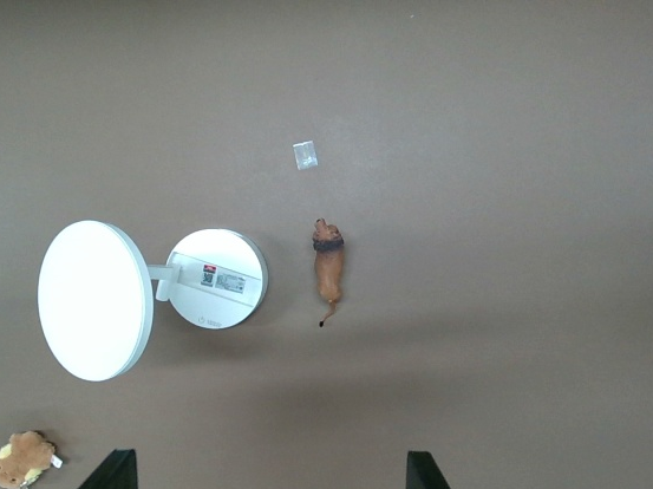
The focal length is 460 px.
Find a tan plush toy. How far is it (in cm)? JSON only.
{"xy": [17, 465], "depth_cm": 58.5}
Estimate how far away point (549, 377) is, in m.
0.546
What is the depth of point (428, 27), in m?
0.512
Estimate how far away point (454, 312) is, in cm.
54.7
